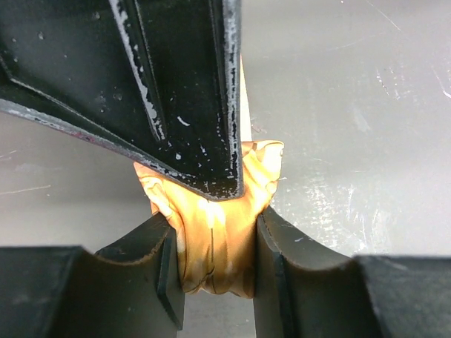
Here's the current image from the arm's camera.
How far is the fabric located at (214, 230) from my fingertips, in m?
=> 0.051 metres
